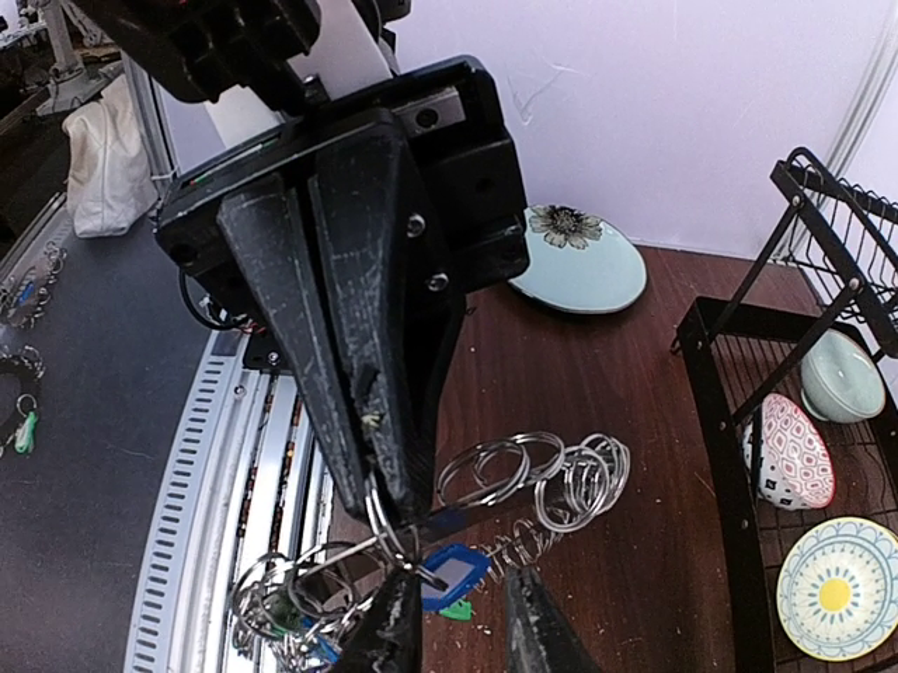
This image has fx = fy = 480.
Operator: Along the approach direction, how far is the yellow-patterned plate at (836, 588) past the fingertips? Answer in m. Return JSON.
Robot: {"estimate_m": 0.110}
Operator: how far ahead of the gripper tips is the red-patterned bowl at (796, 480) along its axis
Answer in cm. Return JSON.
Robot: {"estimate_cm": 18.4}
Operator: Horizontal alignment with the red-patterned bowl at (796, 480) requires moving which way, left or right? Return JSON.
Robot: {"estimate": "right"}
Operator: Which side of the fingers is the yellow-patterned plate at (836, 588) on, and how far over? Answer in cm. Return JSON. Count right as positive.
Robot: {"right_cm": 33.8}
